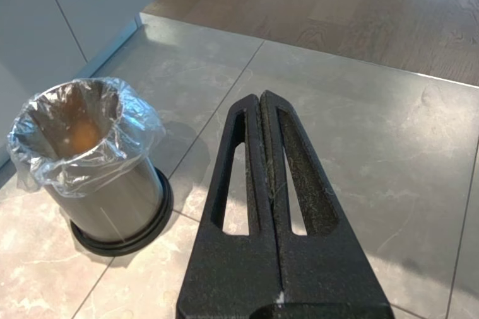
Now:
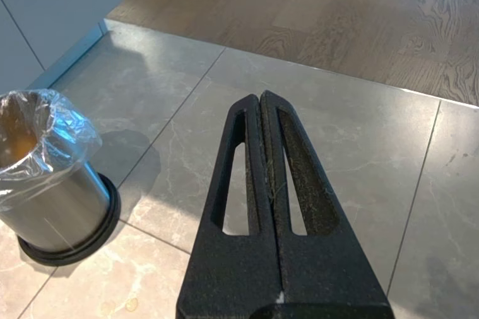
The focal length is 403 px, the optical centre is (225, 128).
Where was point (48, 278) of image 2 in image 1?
[106, 268]
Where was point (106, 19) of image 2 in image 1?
[141, 13]
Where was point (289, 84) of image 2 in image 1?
[333, 75]
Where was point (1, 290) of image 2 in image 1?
[59, 281]
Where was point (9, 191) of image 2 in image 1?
[85, 177]
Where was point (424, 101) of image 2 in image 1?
[470, 92]
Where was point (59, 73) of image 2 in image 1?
[97, 66]
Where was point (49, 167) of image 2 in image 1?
[123, 154]
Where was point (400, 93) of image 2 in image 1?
[445, 84]
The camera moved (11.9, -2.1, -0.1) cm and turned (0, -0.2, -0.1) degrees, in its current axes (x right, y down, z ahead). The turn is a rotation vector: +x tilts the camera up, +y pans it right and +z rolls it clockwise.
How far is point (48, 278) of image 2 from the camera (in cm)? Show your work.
Match in image 1: (106, 268)
Lens distortion: small
Without the rotation = (106, 268) rotated by (0, 0.2, 0.1) degrees = (107, 268)
Shift in x = 107 - 48 = 59 px
Pixels from centre = 107 - 225 = -118 px
Depth = (focal length * move right - pixels from centre * move ahead) / shift = (403 * 11.9 - (-118) * (-0.1)) / 59 = (4795.7 - 11.8) / 59 = 4783.9 / 59 = 81.1 cm
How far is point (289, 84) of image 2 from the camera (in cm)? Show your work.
Match in image 1: (333, 75)
Lens distortion: small
Without the rotation = (333, 75) rotated by (0, 0.2, 0.1) degrees = (335, 75)
Shift in x = 335 - 289 = 46 px
Pixels from centre = 335 - 225 = 110 px
Depth = (focal length * move right - pixels from centre * move ahead) / shift = (403 * 11.9 - 110 * (-0.1)) / 46 = (4795.7 - (-11)) / 46 = 4806.7 / 46 = 104.5 cm
